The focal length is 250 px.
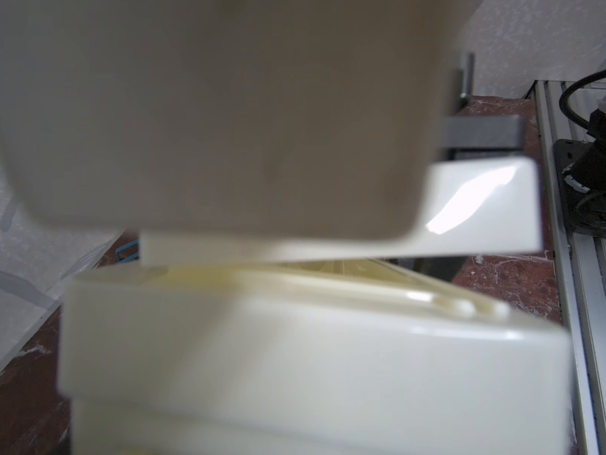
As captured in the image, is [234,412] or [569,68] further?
[569,68]

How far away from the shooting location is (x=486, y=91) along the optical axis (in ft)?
2.262

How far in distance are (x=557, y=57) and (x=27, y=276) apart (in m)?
1.122

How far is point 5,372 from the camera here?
354 millimetres

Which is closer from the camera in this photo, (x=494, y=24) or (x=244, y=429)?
(x=244, y=429)

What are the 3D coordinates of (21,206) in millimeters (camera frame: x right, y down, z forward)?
(-450, -31, 367)

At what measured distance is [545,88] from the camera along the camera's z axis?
2.050 feet

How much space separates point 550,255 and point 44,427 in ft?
2.415

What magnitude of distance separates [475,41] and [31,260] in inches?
39.34

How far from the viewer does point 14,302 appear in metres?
0.383

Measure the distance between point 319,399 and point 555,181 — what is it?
23.98 inches

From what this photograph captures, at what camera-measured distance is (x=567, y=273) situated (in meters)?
0.382

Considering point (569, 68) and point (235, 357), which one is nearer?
point (235, 357)

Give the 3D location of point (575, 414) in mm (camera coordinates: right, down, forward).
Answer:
(286, 185, 297)

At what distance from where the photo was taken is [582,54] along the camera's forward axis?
59.0 centimetres

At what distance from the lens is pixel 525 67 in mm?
634

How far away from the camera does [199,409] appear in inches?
1.83
